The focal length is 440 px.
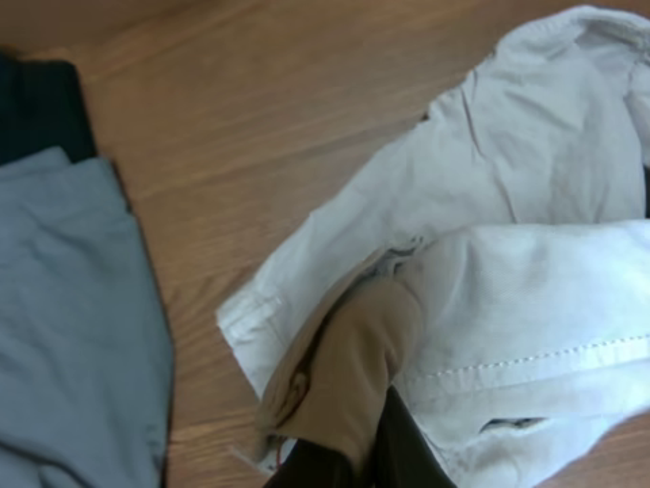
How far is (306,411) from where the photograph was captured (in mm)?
79

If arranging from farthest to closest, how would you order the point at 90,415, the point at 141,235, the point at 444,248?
the point at 141,235 → the point at 90,415 → the point at 444,248

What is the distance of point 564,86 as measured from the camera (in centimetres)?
34.4

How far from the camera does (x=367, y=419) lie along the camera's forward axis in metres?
0.073

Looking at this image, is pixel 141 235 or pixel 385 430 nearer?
pixel 385 430

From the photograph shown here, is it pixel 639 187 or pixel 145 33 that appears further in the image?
pixel 145 33

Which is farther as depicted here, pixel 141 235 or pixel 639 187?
pixel 141 235

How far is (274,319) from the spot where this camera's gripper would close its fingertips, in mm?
301

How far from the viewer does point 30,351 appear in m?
0.379

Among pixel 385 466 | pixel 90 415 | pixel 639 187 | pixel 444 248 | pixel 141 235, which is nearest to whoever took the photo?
pixel 385 466

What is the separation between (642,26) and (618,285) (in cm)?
24.2

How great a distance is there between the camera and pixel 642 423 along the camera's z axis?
355mm

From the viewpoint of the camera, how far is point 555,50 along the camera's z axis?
34.3cm

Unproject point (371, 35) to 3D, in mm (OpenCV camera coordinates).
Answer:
(44, -193, 406)

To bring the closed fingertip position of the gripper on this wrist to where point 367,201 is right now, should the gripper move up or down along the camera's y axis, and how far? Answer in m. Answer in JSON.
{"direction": "up", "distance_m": 0.072}

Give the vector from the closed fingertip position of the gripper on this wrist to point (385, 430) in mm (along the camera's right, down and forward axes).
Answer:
(2, -5, -26)

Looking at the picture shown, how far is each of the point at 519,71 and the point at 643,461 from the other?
1.147 ft

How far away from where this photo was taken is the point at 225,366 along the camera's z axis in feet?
1.318

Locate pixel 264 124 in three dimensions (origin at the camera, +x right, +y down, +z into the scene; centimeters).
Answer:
(-5.5, -11.1, 41.3)

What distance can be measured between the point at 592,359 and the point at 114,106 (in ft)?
1.474

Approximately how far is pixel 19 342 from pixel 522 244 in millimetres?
396

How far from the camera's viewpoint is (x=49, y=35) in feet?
1.377

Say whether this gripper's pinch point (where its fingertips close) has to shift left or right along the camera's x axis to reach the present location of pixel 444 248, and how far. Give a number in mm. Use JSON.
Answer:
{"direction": "right", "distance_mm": 61}

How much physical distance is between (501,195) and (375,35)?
7.43 inches

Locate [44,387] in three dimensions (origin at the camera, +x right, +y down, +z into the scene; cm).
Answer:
(-22.6, 11.6, 37.5)

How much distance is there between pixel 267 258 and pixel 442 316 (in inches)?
7.63

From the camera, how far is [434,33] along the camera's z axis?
399mm
